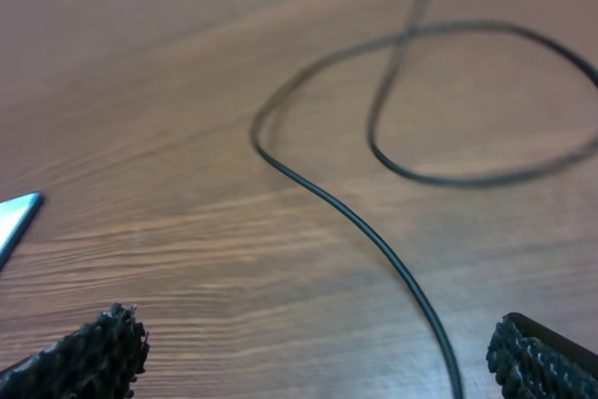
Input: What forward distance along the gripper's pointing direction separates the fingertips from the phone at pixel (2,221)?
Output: 23.3 centimeters from the fingertips.
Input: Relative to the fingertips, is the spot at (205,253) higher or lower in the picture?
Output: The spot at (205,253) is higher in the picture.
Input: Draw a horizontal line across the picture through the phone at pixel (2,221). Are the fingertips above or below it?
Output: In the picture, the fingertips are below the phone at pixel (2,221).
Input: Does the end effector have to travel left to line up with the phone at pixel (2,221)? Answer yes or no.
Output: yes
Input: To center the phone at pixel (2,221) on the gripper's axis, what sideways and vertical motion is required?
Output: It's 31.8 centimeters to the left and 9.4 centimeters down in the gripper's frame.
